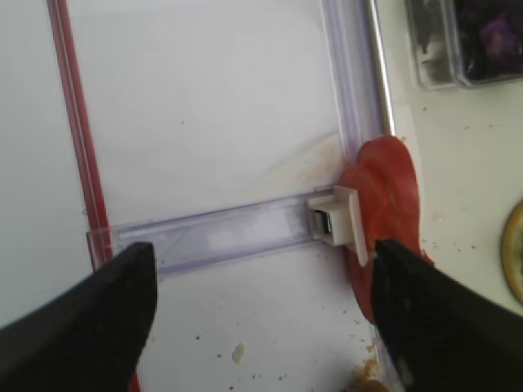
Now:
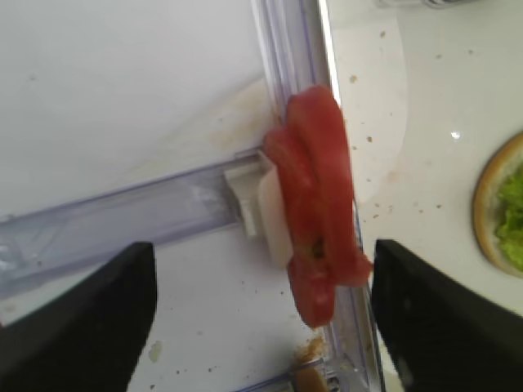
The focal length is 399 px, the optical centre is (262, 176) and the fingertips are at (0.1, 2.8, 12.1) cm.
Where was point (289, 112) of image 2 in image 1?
[361, 155]
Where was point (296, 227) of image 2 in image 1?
[373, 235]
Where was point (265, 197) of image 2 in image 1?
[353, 209]
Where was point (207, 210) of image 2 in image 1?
[290, 230]
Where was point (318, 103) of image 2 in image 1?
[390, 144]
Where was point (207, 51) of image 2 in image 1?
[300, 112]
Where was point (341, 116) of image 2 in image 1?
[408, 153]
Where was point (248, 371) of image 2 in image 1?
[312, 384]
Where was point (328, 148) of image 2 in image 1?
[401, 172]
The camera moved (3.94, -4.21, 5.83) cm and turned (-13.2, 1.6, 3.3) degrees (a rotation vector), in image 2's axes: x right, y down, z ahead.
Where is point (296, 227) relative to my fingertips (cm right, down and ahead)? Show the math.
Same point in image 1: (373, 235)
Lens distortion: small
With the camera's turn undone = (373, 235) rotated by (13.2, -1.6, -3.3) degrees = (361, 136)
Parallax in y = 136 − 227 = -91 px
Pixels from centre = 136 − 176 = -40 px
Depth = (focal length × move down − pixels from centre × move ahead) / parallax = (399 × (-4.21) − (-40) × 5.83) / (-91) = (-1679.79 − (-233.2)) / (-91) = -1446.59 / (-91) = 15.9 cm
Right of the camera = (x − centre x) × depth / focal length = (296 − 262) × 15.9 / 399 = 1.4 cm
Down from the camera = (y − centre y) × depth / focal length = (227 − 176) × 15.9 / 399 = 2.0 cm
From the fingertips = (right, down, depth) − fingertips = (1.4, 2.0, 15.9) − (0.1, 2.8, 12.1) = (1.3, -0.8, 3.8) cm
Between the fingers? no
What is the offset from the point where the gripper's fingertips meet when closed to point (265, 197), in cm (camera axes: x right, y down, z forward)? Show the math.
Same point in image 1: (353, 209)
Lens distortion: small
With the camera's turn undone = (353, 209) rotated by (13.2, -1.6, -3.3) degrees = (341, 112)
Parallax in y = 112 − 197 = -85 px
Pixels from centre = 112 − 176 = -64 px
Depth = (focal length × move down − pixels from centre × move ahead) / parallax = (399 × (-4.21) − (-64) × 5.83) / (-85) = (-1679.79 − (-373.12)) / (-85) = -1306.67 / (-85) = 15.4 cm
Right of the camera = (x − centre x) × depth / focal length = (265 − 262) × 15.4 / 399 = 0.1 cm
Down from the camera = (y − centre y) × depth / focal length = (197 − 176) × 15.4 / 399 = 0.8 cm
From the fingertips = (right, down, depth) − fingertips = (0.1, 0.8, 15.4) − (0.1, 2.8, 12.1) = (0.0, -2.0, 3.3) cm
Between the fingers? no
